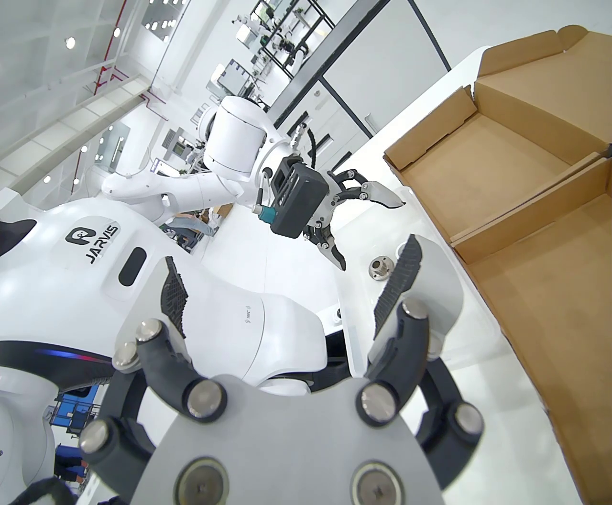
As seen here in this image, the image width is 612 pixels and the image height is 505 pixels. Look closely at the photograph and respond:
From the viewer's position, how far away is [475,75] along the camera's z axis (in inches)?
21.16

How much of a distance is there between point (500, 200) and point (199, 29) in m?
6.339

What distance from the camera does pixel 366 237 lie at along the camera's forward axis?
1.887ft

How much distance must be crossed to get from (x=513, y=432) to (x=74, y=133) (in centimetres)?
656.0

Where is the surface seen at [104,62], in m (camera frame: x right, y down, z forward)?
(-4.031, -3.937, 4.642)

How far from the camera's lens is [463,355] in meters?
0.318

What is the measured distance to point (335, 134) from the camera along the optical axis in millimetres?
961

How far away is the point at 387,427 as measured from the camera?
0.053 meters

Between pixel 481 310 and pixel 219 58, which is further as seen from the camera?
pixel 219 58

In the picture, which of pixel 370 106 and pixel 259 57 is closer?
pixel 370 106

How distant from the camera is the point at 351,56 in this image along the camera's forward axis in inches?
30.54

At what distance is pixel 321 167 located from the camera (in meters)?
1.061

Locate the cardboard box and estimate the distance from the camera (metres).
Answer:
[517,158], 0.377 metres

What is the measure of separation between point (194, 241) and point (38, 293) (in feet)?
14.821

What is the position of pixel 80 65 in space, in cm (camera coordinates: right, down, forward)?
(-430.7, -365.9, 431.5)

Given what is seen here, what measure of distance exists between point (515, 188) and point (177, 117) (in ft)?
22.621

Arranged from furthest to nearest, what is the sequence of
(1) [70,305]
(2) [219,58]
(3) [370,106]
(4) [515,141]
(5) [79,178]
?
(5) [79,178], (2) [219,58], (3) [370,106], (4) [515,141], (1) [70,305]

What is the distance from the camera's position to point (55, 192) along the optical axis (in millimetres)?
4823
